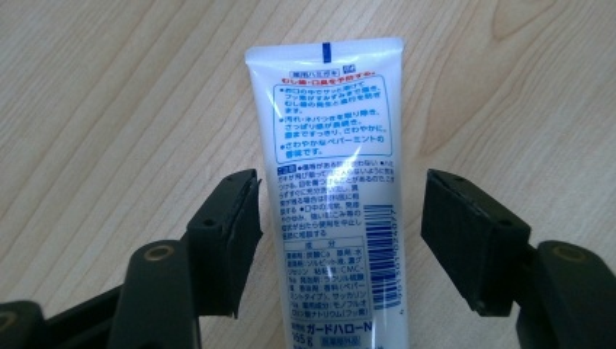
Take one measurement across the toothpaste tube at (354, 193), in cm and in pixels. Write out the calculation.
Physical size ≈ 4.4 cm
Endpoints: (269, 195), (401, 193)
Size in pixels = √((401 - 269)² + (195 - 193)²) = 132 px
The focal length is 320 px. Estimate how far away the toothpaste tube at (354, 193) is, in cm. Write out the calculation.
Distance = focal length × physical size / size in pixels = 320 × 4.4 / 132 = 10.7 cm
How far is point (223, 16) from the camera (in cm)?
13.3
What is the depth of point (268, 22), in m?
0.132
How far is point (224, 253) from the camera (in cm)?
6.9
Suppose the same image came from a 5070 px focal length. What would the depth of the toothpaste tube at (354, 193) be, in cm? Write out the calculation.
Distance = focal length × physical size / size in pixels = 5070 × 4.4 / 132 = 169.0 cm
